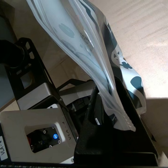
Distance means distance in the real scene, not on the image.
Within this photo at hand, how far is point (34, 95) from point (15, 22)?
1406mm

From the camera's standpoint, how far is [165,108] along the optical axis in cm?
21.4

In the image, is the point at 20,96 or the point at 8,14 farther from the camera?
the point at 8,14

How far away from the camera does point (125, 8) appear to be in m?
0.261

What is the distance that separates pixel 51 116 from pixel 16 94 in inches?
8.38

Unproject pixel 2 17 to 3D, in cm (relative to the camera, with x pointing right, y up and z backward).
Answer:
(-85.0, 69.7, -162.4)

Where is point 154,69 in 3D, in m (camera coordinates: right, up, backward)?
(0.112, 0.023, -0.227)

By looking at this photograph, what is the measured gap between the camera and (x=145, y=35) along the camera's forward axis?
240 millimetres

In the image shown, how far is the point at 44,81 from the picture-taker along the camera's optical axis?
546mm

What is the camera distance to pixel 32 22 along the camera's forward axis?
1.526 m

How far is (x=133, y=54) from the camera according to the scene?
244mm

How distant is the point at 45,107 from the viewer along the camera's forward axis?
0.549 metres

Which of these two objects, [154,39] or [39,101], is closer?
[154,39]

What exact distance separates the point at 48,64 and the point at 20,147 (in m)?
1.122

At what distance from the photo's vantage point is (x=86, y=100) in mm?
881

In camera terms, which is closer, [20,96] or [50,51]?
[20,96]

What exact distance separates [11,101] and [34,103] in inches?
39.13

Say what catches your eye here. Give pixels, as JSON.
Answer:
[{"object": "bag", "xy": [94, 60]}]
